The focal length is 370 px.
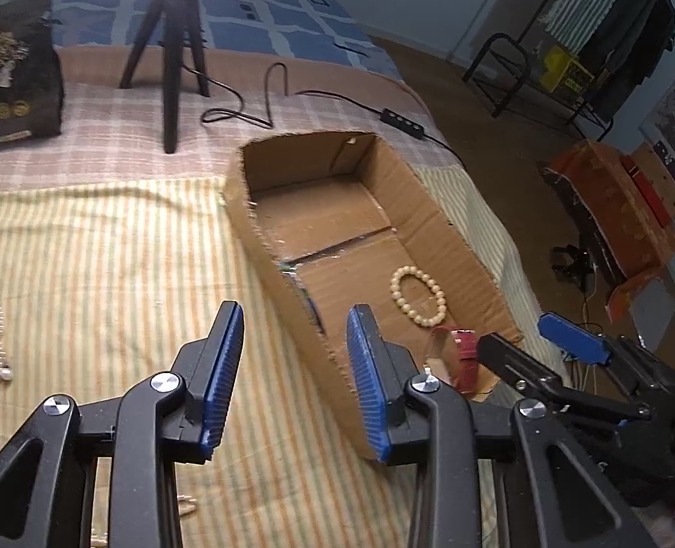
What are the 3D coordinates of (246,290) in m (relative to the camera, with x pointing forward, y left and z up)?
(0.285, 0.072, -0.013)

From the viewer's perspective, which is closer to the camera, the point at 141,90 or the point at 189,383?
the point at 189,383

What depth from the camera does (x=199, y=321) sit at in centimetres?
25.7

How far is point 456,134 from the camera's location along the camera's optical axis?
136.4 centimetres

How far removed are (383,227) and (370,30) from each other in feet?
5.702

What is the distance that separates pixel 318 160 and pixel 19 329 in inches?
12.05

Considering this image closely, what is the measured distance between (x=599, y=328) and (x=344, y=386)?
4.377ft

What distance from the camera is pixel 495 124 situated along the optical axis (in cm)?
161.2

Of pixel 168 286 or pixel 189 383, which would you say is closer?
pixel 189 383

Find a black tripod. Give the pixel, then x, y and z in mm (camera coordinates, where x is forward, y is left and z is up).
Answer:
(171, 41), at (261, 149, 210)

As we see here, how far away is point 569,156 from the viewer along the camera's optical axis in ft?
4.580

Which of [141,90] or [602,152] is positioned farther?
[602,152]

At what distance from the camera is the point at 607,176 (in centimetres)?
124.6

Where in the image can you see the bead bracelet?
[418, 296]

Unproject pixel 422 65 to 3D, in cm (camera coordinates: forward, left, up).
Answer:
(166.6, -47.5, 106.8)

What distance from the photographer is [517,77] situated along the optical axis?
4.886 feet

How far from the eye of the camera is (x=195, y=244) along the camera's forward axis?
0.284 meters

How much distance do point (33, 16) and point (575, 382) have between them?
130.2cm

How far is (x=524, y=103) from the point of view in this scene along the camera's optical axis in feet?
6.662
